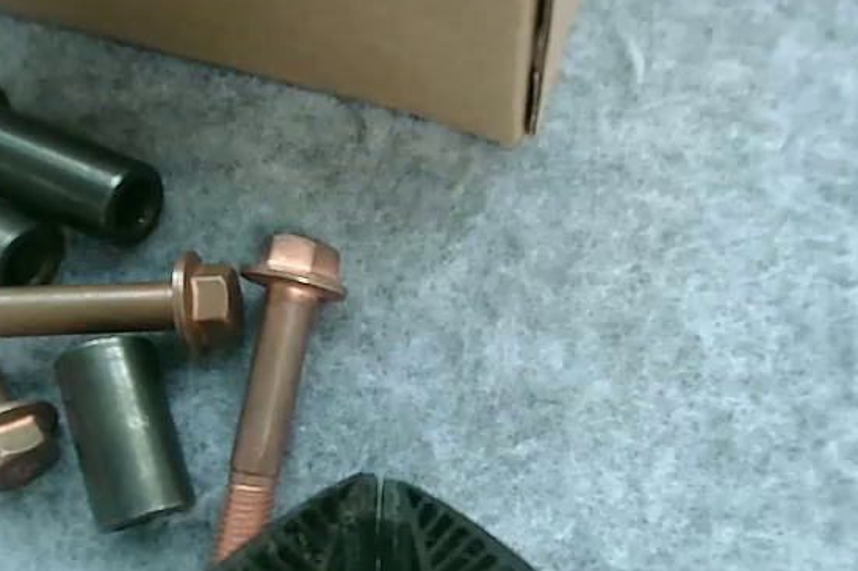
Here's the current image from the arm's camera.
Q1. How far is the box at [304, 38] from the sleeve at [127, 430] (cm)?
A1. 8.0 cm.

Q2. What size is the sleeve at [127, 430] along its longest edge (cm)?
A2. 3.5 cm.

